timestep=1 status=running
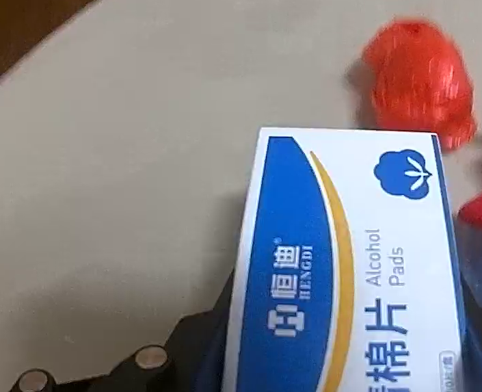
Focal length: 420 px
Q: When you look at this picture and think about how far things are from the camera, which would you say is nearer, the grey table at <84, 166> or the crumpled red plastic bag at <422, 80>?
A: crumpled red plastic bag
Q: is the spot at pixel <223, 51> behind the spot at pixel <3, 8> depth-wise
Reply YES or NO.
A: NO
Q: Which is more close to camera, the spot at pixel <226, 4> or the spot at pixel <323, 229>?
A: spot at pixel <323, 229>
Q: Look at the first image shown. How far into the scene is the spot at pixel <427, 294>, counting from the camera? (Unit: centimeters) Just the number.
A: 8.8
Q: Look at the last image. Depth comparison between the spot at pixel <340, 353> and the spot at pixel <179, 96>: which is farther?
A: spot at pixel <179, 96>
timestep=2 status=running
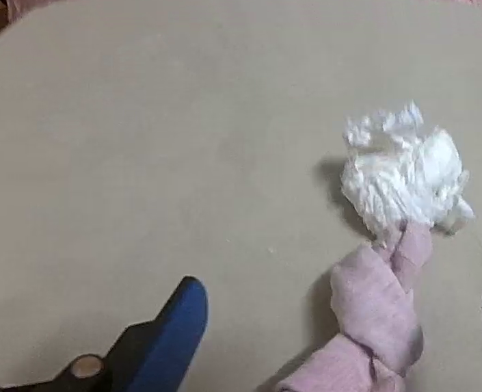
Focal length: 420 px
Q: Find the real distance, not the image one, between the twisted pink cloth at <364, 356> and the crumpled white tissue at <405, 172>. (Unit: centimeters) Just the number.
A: 8.4
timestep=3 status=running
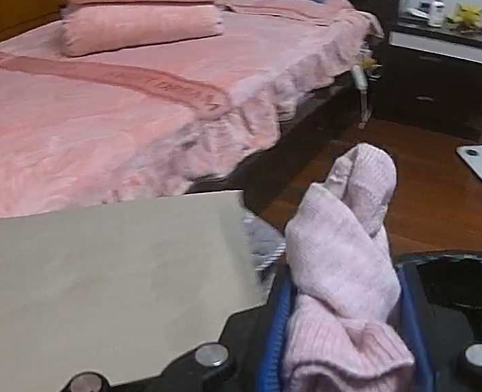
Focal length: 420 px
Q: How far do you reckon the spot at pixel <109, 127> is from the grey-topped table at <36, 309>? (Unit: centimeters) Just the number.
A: 54.4
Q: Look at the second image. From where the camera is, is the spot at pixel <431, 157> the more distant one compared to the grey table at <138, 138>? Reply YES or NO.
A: NO
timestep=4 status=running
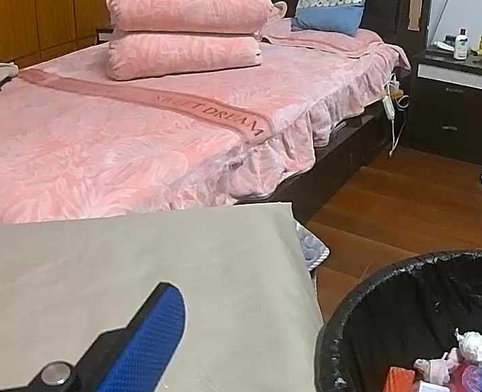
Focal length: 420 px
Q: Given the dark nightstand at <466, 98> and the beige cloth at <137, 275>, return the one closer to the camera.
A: beige cloth
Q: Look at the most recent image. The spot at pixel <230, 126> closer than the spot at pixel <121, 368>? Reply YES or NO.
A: NO
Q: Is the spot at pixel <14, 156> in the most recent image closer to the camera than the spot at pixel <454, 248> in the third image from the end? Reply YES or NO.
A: NO
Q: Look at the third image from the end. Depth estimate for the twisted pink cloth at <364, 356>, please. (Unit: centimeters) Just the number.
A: 12.9
